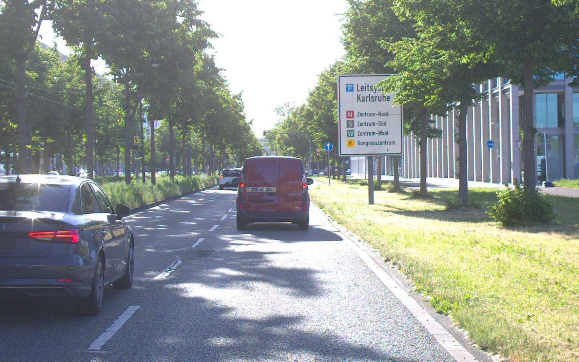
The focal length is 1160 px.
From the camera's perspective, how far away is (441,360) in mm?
8973

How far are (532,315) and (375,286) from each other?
3.85 meters

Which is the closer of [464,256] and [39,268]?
[39,268]

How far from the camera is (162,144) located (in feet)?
189

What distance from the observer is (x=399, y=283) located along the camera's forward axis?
1471cm

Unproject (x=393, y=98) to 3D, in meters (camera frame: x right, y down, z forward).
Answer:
(3.82, -3.04, 42.88)

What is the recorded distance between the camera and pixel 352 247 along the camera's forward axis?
2084 centimetres

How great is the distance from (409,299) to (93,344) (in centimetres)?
442

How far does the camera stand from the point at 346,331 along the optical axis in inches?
417

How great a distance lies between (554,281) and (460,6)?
15.1 meters

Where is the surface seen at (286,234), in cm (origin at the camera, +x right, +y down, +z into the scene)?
(-6, 115, 2524)

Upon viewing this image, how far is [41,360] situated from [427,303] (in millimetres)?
4956

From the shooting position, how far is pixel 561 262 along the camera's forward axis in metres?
17.5

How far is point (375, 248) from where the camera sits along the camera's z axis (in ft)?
67.0

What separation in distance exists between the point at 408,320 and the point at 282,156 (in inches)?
620

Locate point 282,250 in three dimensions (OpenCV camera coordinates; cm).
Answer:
(-13, 121, 2024)

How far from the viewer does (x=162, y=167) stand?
189 ft

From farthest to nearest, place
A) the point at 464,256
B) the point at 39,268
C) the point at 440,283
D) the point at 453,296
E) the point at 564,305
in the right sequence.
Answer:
the point at 464,256 → the point at 440,283 → the point at 453,296 → the point at 564,305 → the point at 39,268

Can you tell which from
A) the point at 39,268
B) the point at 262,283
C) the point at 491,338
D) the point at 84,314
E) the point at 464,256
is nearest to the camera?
the point at 491,338

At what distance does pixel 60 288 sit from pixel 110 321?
4.23 ft

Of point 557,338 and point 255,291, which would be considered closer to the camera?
point 557,338

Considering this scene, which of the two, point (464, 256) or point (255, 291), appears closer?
point (255, 291)

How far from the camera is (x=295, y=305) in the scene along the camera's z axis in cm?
1248
